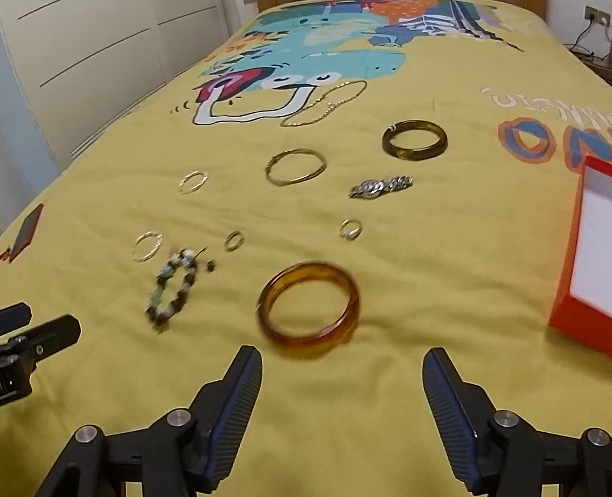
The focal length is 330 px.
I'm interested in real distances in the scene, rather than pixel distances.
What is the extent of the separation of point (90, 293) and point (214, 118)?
367 millimetres

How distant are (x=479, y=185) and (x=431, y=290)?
0.452 feet

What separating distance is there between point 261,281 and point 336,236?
73 mm

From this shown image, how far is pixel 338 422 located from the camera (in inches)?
6.90

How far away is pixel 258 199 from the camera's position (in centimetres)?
34.2

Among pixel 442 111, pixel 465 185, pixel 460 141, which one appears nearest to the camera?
pixel 465 185

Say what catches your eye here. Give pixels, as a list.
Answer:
- amber bangle (307, 311)

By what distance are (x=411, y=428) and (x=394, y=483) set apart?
3.4 cm

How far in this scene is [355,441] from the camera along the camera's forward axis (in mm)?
165

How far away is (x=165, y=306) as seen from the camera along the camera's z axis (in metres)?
0.28

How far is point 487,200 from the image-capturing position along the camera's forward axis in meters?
0.27

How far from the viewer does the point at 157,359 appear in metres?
0.24

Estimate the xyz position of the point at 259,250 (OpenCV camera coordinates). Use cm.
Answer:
(-4.0, 0.2, 29.0)

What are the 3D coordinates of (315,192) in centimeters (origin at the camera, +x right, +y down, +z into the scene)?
(0.9, -5.6, 33.1)

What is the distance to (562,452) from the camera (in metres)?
0.05

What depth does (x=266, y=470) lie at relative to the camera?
6.35 inches

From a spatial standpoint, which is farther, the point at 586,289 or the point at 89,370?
the point at 89,370

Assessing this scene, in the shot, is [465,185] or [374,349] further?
[465,185]
